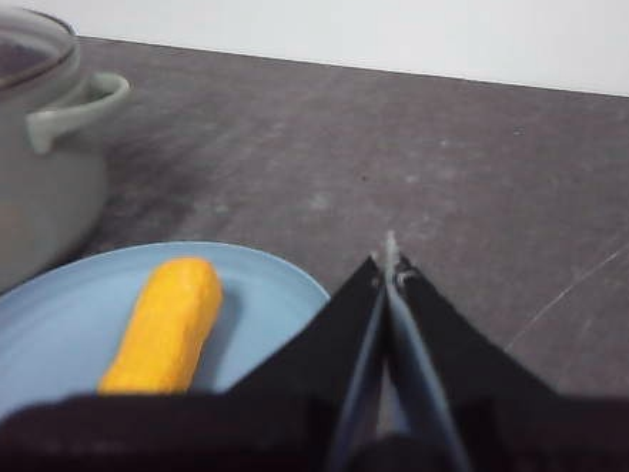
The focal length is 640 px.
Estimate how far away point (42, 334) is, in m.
0.350
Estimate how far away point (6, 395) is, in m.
0.315
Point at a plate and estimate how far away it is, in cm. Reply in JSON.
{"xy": [20, 348], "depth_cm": 33.9}
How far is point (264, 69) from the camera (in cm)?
79.1
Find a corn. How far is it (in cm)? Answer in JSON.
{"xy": [166, 325], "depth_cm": 31.8}
